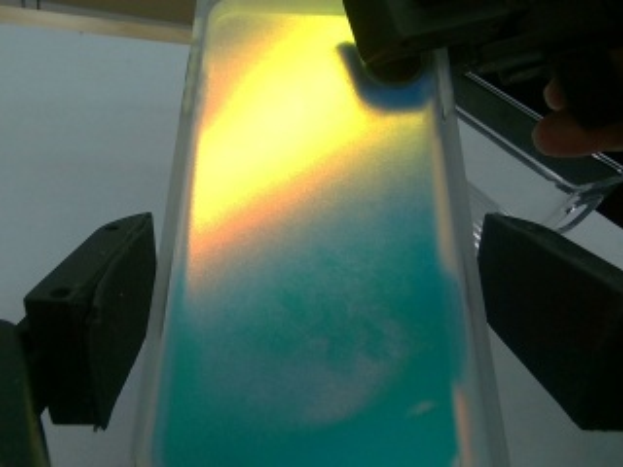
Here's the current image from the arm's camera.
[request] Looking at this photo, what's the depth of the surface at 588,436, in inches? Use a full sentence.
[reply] The distance from the camera to the surface at 588,436 is 8 in.
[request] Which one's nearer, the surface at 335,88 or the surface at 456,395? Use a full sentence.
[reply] Of the surface at 335,88 and the surface at 456,395, the shallower in depth is the surface at 456,395.
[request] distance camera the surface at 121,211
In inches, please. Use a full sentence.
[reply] The surface at 121,211 appears at a camera distance of 8 in.
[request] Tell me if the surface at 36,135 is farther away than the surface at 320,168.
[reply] yes
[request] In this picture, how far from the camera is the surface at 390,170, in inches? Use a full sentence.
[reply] The surface at 390,170 lies at roughly 4 in from the camera.
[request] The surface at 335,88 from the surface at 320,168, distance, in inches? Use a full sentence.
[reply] The 3D distance between the surface at 335,88 and the surface at 320,168 comes to 1 in.
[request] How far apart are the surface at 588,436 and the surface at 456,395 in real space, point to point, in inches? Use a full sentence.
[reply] distance from the surface at 588,436 to the surface at 456,395 is roughly 7 in
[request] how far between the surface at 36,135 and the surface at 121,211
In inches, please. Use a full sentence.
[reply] A string stretched from the surface at 36,135 to the surface at 121,211 would measure 3 in.
